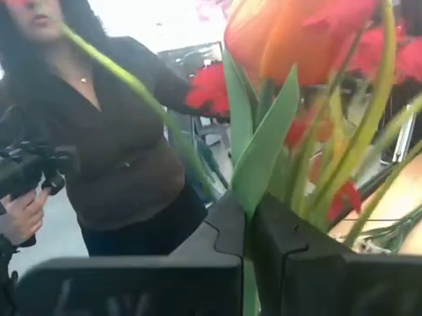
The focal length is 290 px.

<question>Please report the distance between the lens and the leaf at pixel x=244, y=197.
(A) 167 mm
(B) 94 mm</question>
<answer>(B) 94 mm</answer>
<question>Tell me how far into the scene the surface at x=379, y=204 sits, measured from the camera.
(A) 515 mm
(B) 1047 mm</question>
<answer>(A) 515 mm</answer>
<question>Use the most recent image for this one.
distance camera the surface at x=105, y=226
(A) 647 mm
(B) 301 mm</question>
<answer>(A) 647 mm</answer>
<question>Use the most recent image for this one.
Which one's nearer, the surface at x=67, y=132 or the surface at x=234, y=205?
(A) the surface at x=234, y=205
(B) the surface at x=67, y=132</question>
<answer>(A) the surface at x=234, y=205</answer>
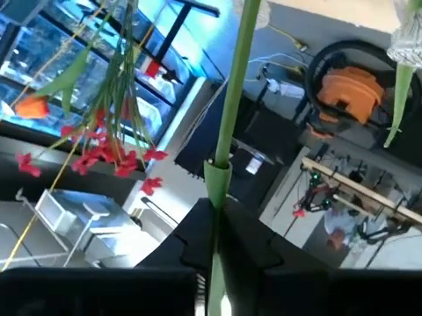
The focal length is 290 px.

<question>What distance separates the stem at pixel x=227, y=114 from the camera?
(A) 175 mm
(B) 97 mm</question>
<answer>(B) 97 mm</answer>
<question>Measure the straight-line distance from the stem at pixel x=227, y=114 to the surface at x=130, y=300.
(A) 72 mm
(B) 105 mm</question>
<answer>(A) 72 mm</answer>
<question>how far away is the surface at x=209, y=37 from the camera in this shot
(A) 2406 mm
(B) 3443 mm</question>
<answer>(B) 3443 mm</answer>
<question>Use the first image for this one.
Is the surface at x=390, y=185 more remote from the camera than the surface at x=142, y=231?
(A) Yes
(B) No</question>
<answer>(B) No</answer>
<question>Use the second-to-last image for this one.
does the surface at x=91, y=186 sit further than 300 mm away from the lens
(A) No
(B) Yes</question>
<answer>(B) Yes</answer>
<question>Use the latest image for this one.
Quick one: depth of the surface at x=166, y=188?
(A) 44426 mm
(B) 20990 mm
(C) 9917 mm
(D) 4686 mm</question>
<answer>(D) 4686 mm</answer>
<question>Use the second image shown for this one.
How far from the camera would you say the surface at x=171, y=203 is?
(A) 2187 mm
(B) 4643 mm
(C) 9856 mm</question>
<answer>(B) 4643 mm</answer>
